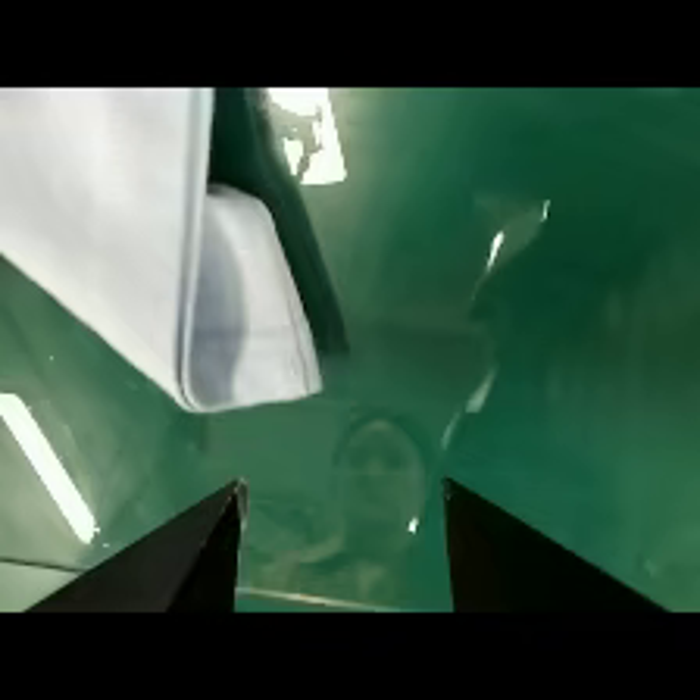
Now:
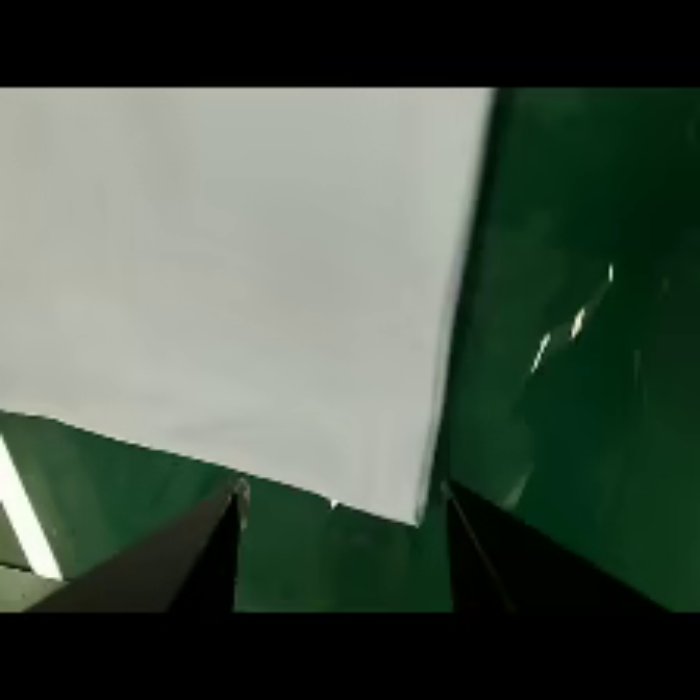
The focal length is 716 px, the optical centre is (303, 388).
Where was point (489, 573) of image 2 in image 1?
on the gripper
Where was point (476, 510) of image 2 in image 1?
on the gripper
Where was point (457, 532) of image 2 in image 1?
on the gripper
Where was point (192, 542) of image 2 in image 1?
on the gripper
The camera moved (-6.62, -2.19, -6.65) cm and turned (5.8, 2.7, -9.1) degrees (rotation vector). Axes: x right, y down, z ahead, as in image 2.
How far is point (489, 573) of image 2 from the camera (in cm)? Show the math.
In image 1: it moves with the camera, so can't triangulate
Estimated depth ≈ 12.9 cm
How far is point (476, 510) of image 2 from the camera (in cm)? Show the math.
In image 1: it moves with the camera, so can't triangulate
Estimated depth ≈ 14.4 cm
